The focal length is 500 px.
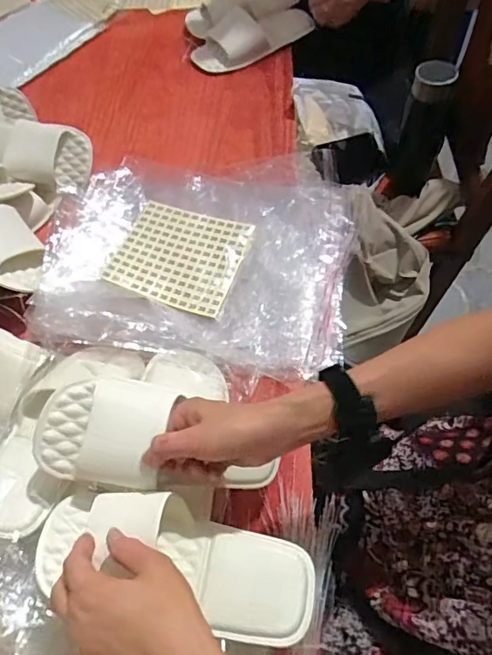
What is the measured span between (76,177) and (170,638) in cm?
66.4

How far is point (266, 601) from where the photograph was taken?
1.357 ft

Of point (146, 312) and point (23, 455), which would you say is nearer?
point (23, 455)

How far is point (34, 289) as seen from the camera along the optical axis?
641 millimetres

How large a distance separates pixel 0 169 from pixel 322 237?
48.0cm

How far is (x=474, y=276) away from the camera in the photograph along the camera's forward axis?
4.254ft

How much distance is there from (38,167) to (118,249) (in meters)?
0.194

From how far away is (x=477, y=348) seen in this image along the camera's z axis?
38.7cm

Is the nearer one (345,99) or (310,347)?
(310,347)

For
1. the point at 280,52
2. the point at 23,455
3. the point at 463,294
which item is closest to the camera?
the point at 23,455

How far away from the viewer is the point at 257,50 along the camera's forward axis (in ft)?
3.021

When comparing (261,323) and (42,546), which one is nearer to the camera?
(42,546)

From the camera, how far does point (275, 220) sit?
704 millimetres

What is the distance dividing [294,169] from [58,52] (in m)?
0.616

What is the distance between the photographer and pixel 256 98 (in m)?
0.872

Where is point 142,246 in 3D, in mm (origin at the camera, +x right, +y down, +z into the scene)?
(-148, -116, 711)

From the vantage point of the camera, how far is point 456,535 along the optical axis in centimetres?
44.7

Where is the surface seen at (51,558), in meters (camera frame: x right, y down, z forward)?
(-0.168, 0.200, 0.429)

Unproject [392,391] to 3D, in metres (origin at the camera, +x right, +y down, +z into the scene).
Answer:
(0.119, 0.052, 0.404)

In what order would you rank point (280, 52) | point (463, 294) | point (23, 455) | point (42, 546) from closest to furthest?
1. point (42, 546)
2. point (23, 455)
3. point (280, 52)
4. point (463, 294)

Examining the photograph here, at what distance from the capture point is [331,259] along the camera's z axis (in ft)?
2.169

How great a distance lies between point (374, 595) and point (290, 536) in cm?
10.5

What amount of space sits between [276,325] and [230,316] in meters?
0.062
